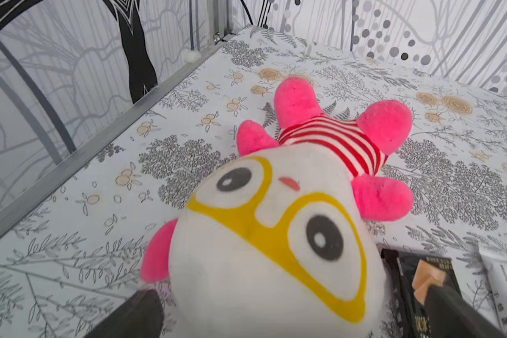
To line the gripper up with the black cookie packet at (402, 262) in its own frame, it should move 8.5 centimeters right and 8.2 centimeters down.
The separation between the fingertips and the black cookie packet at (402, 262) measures 14.5 centimeters.
